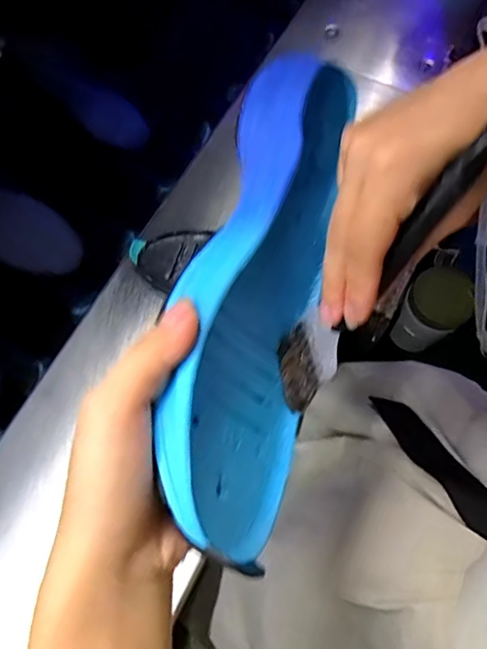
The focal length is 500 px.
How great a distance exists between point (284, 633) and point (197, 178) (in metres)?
0.47

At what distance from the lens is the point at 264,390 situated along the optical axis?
0.870 ft

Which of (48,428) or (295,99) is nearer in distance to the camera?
(295,99)

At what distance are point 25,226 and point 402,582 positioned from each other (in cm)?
53.6

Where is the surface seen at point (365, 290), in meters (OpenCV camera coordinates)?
(0.056, -0.016, 0.226)

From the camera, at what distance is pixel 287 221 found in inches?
11.61

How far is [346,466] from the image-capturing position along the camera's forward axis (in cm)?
43.8

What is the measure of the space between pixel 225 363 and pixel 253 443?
1.69 inches

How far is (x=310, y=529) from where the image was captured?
42.4 cm

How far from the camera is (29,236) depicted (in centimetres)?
60.2

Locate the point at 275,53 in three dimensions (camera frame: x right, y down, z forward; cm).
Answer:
(4.8, -40.3, 73.3)

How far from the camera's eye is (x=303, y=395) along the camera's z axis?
27.8cm

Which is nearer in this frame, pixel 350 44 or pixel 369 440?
pixel 369 440

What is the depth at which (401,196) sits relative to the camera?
20.1 centimetres

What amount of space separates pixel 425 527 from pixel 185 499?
229mm

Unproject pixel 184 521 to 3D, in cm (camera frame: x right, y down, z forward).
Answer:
(-2.2, 7.2, 18.7)

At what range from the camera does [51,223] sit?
1.990ft

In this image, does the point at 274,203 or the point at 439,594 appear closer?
the point at 274,203

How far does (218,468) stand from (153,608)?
0.187 feet

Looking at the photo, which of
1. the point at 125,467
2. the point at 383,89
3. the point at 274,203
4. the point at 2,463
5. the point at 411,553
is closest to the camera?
the point at 125,467

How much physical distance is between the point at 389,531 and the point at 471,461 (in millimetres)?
83

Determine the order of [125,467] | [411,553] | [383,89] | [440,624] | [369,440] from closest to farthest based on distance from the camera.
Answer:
[125,467], [440,624], [411,553], [369,440], [383,89]

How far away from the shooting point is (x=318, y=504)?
43.8 cm
